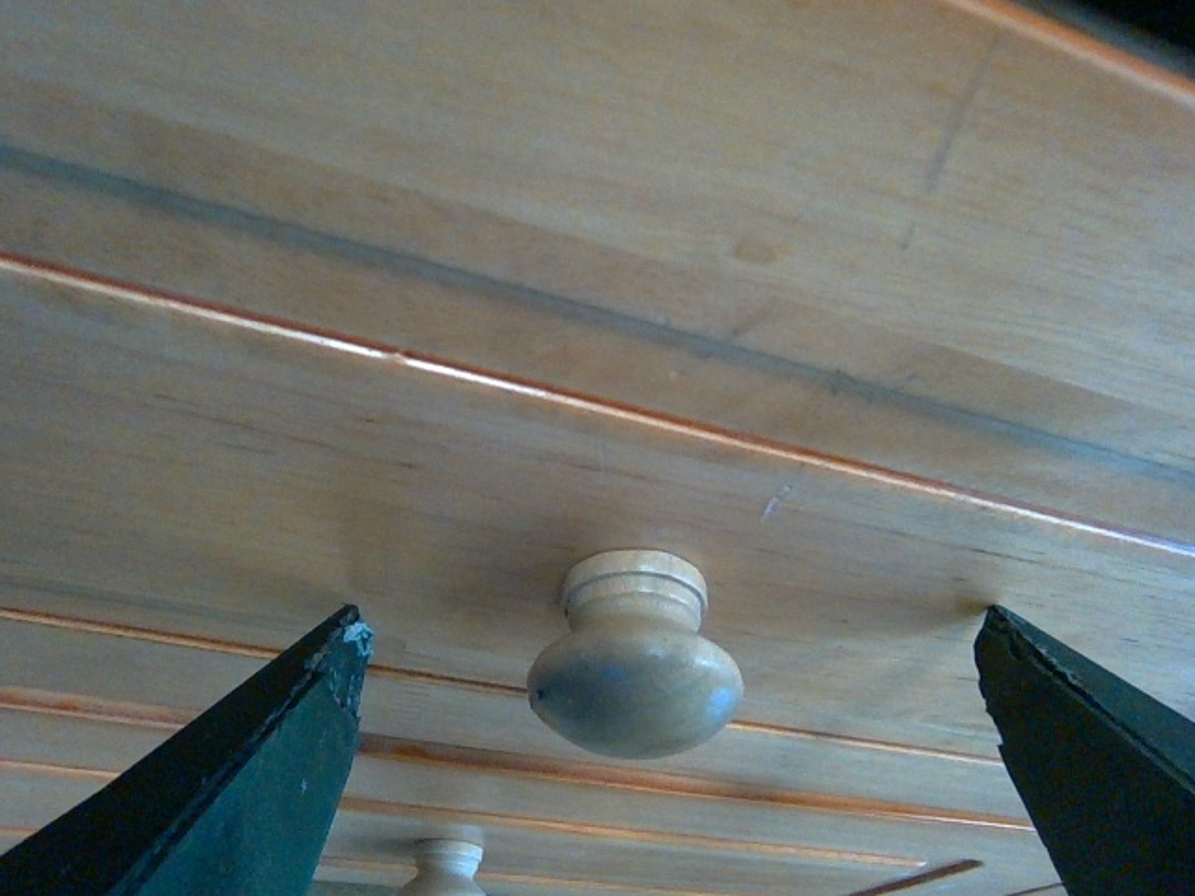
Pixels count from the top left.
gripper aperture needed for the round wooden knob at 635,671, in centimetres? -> roughly 2.1cm
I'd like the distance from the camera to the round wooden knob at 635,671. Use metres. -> Roughly 0.080m.
